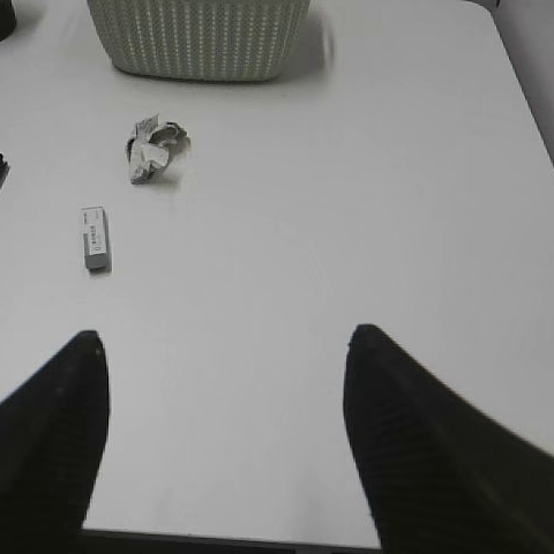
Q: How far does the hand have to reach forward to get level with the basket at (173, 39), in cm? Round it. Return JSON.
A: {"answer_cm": 43}
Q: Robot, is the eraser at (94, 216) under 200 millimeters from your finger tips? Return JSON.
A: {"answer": false}
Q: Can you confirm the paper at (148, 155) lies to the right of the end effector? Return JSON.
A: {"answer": false}
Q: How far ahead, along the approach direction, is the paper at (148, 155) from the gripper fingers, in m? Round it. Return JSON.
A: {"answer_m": 0.35}
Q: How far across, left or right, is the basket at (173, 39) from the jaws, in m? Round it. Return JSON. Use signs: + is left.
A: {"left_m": 0.04}
